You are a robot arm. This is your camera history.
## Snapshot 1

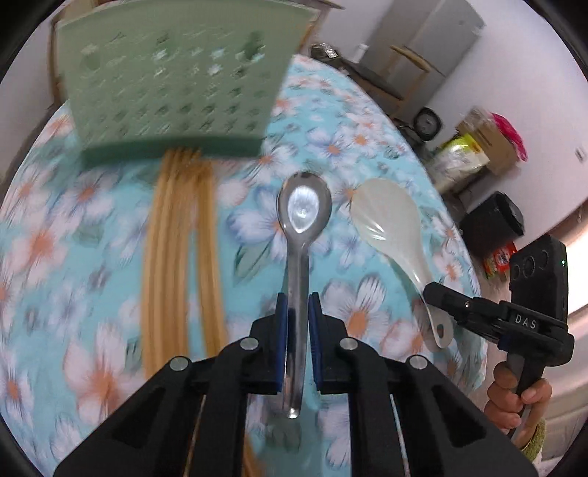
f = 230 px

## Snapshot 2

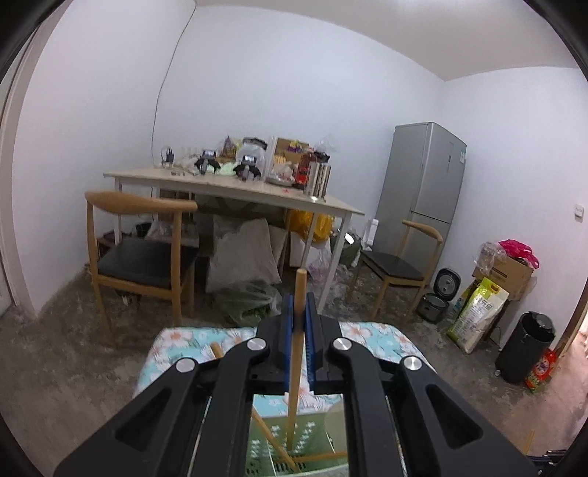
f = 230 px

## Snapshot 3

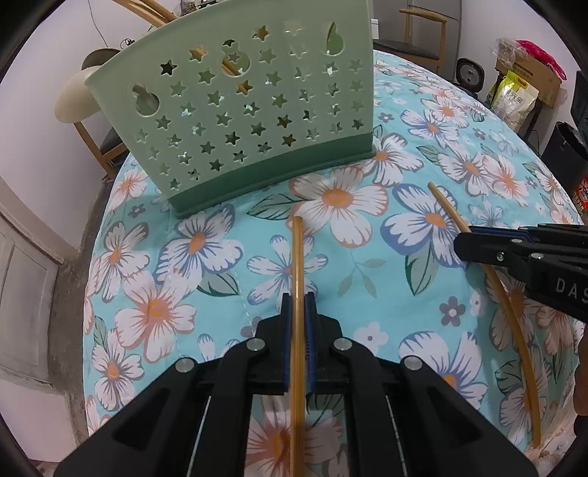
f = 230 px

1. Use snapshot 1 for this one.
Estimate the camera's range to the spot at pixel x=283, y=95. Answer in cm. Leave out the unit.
26.0
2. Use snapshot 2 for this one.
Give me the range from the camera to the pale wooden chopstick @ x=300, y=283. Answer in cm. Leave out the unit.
11.9
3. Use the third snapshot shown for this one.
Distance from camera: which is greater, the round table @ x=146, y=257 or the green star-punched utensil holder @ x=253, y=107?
round table
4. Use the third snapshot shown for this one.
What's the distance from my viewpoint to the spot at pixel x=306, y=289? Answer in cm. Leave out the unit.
12.1
